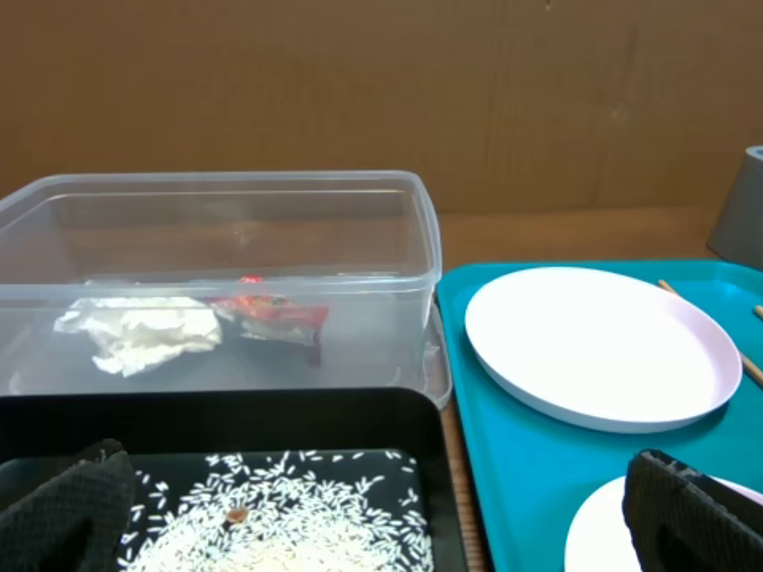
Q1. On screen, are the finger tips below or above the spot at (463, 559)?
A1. Above.

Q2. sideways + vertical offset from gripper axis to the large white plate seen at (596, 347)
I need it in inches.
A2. Right: 6.3 in, then down: 5.4 in.

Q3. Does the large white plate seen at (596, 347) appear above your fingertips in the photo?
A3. Yes.

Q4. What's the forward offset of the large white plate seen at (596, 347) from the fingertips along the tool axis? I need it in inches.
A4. 10.0 in.

